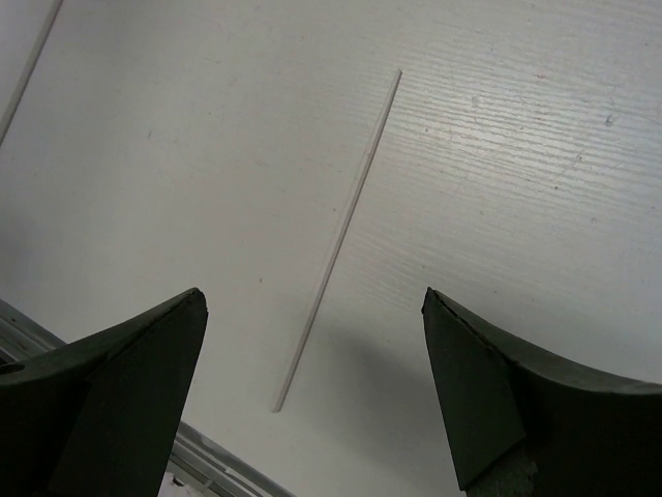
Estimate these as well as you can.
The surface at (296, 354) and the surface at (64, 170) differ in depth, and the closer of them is the surface at (296, 354).
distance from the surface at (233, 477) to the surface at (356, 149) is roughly 10 in
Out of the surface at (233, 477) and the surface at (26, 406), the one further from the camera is the surface at (233, 477).
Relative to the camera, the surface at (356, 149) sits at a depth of 10 in.
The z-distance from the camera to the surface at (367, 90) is 9 in.
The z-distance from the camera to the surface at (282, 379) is 11 in.
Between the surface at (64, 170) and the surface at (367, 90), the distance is 11 in.
